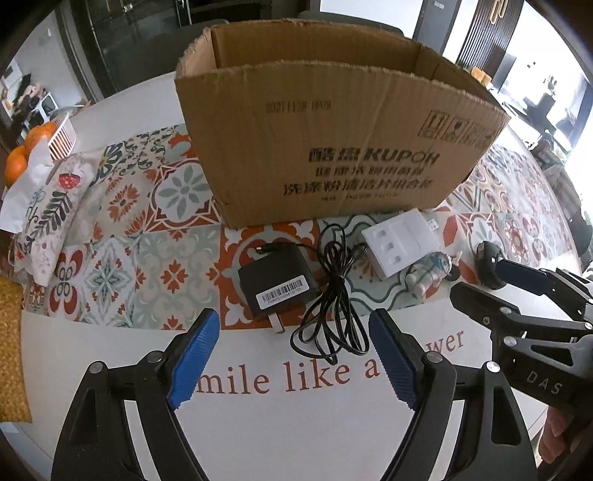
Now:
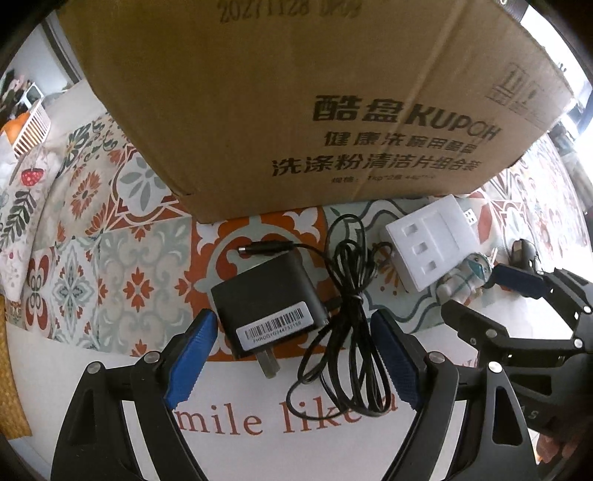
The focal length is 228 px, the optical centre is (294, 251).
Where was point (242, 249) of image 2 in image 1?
[258, 248]
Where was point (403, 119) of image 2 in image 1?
[362, 158]
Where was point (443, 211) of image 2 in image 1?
[407, 221]
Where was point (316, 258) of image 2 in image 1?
[311, 253]
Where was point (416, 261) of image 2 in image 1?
[384, 255]
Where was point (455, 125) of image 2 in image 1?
[400, 157]
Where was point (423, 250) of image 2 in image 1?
[390, 248]
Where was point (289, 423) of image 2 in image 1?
[291, 383]
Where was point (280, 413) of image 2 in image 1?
[283, 372]
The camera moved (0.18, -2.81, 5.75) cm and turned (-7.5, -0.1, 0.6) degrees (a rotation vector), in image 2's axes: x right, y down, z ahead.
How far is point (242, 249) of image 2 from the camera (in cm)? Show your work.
Match in image 1: (258, 248)
Lens distortion: small
With the camera's turn undone = (258, 248) rotated by (7.5, 0.1, -0.6) degrees = (258, 218)
Parallax in y = 218 − 249 = -31 px
Pixels from centre = 218 − 251 = -33 px
Depth = (focal length × move down − pixels from centre × move ahead) / parallax = (228 × (-2.81) − (-33) × 5.75) / (-31) = (-640.68 − (-189.75)) / (-31) = -450.93 / (-31) = 14.5 cm
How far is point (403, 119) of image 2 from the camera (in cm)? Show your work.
Match in image 1: (362, 158)
Lens distortion: too large to triangulate
Estimated depth ≈ 7.2 cm
